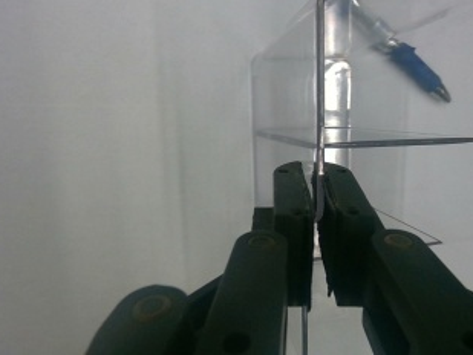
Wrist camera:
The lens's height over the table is 18 cm.
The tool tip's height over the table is 8 cm.
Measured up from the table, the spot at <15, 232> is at 0 cm.
